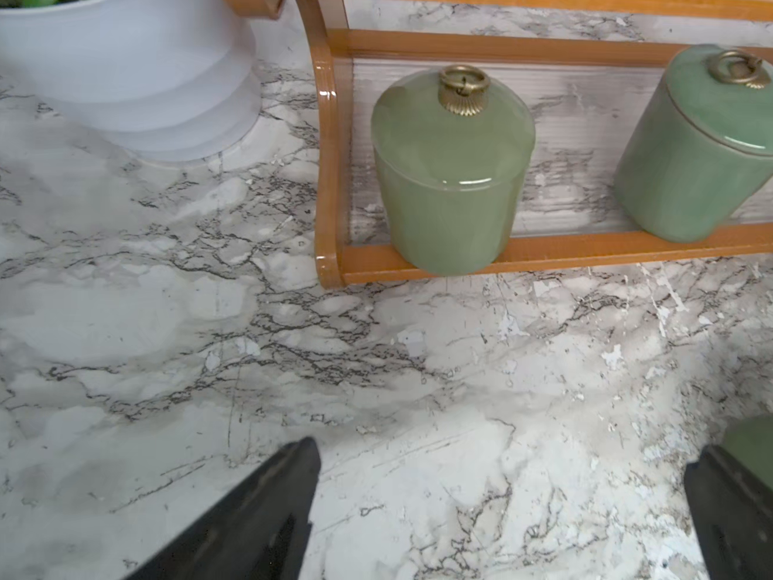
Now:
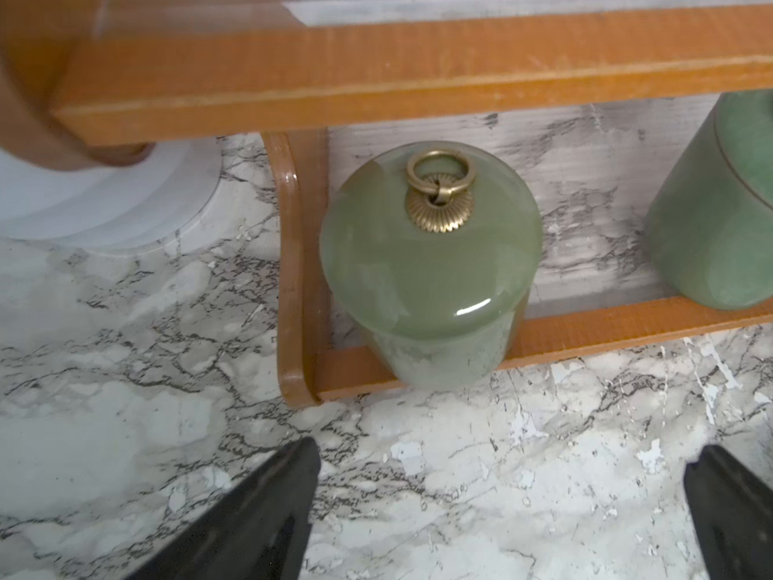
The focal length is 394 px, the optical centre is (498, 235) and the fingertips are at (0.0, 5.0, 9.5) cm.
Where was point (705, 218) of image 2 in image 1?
[658, 152]
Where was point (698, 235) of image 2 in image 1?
[653, 168]
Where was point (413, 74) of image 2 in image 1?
out of view
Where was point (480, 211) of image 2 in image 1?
[489, 110]
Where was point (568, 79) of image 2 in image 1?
out of view
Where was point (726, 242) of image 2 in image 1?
[673, 169]
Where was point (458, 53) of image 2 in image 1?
out of view
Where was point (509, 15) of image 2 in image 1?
out of view
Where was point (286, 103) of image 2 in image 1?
out of view
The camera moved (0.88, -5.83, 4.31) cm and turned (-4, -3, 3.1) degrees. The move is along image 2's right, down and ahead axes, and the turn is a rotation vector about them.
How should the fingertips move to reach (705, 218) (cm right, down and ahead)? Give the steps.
Match in image 1: (658, 152)
Lens distortion: small
With the camera's turn undone = (658, 152) rotated by (4, 3, -3.1) degrees = (680, 111)
Parallax in y = 111 - 218 = -107 px
Pixels from centre = 111 - 235 = -124 px
Depth = (focal length × move down - pixels from centre × move ahead) / parallax = (394 × (-5.83) - (-124) × 4.31) / (-107) = (-2297.02 - (-534.44)) / (-107) = -1762.58 / (-107) = 16.5 cm
Right of the camera = (x - centre x) × depth / focal length = (705 - 498) × 16.5 / 394 = 8.7 cm
Down from the camera = (y - centre y) × depth / focal length = (218 - 235) × 16.5 / 394 = -0.7 cm
Offset = (right, down, depth) - fingertips = (8.7, -0.7, 16.5) - (0.0, 5.0, 9.5) = (8.7, -5.7, 7.0) cm
Would the fingertips close on that exact spot? no
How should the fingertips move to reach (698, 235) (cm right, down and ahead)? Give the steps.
Match in image 1: (653, 168)
Lens distortion: small
With the camera's turn undone = (653, 168) rotated by (4, 3, -3.1) degrees = (675, 128)
Parallax in y = 128 - 235 = -107 px
Pixels from centre = 128 - 235 = -107 px
Depth = (focal length × move down - pixels from centre × move ahead) / parallax = (394 × (-5.83) - (-107) × 4.31) / (-107) = (-2297.02 - (-461.17)) / (-107) = -1835.85 / (-107) = 17.2 cm
Right of the camera = (x - centre x) × depth / focal length = (698 - 498) × 17.2 / 394 = 8.7 cm
Down from the camera = (y - centre y) × depth / focal length = (235 - 235) × 17.2 / 394 = 0.0 cm
Offset = (right, down, depth) - fingertips = (8.7, 0.0, 17.2) - (0.0, 5.0, 9.5) = (8.7, -5.0, 7.7) cm
Would the fingertips close on that exact spot? no
